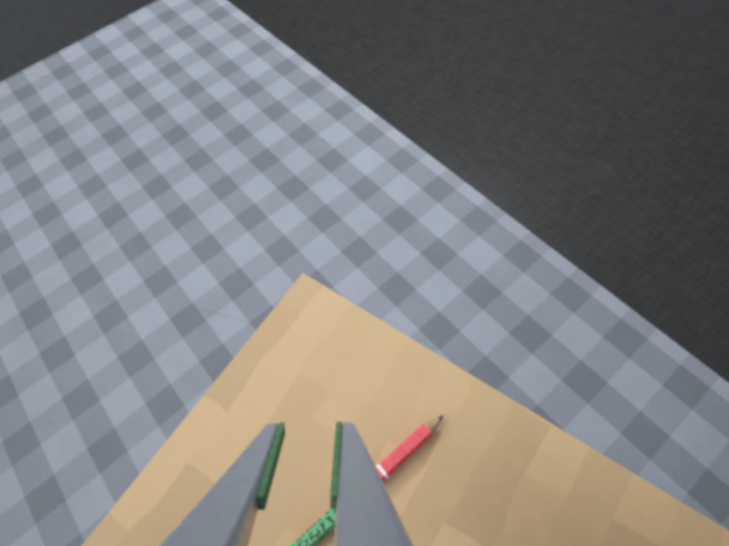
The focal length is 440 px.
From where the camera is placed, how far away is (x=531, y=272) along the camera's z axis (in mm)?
299

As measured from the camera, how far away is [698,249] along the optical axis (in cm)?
96.3

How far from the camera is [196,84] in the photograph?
1.368 ft

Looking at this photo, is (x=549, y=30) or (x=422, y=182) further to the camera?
(x=549, y=30)

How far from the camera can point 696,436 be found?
245mm

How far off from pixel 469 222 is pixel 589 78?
1.179 m

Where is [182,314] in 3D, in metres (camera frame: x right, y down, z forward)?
(-0.127, 0.029, 0.306)

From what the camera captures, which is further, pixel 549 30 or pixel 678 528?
pixel 549 30

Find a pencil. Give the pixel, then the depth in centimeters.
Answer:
(385, 469), 24.2 centimeters

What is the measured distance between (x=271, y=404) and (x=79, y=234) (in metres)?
0.215

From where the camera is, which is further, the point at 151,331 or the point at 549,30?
the point at 549,30

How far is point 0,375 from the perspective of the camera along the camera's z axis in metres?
0.296

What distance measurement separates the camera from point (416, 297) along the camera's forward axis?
0.298 meters

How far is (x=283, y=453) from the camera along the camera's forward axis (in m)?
0.258

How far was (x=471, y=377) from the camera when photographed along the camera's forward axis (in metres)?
0.269

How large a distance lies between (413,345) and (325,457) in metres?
0.086

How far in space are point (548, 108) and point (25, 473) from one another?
129.5cm

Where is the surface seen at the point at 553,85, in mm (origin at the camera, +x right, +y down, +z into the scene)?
(530, -525, 1227)
